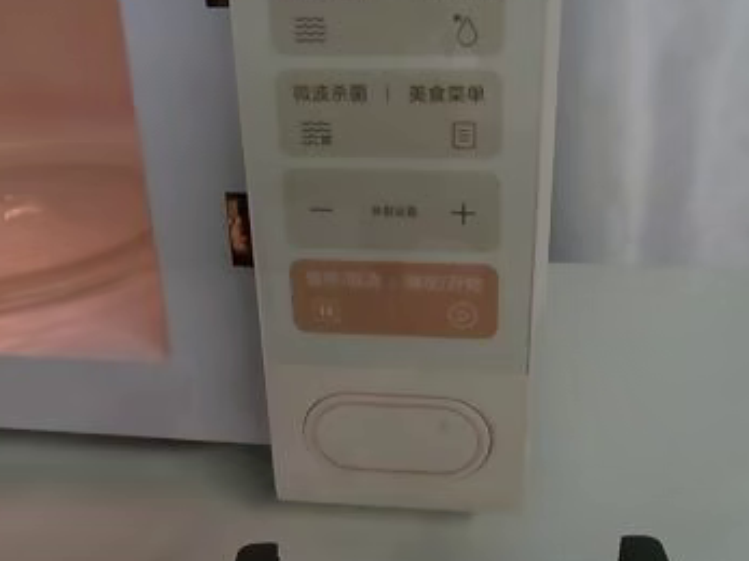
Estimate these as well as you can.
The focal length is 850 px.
the button at [359, 430] major axis length ... 2.2 inches
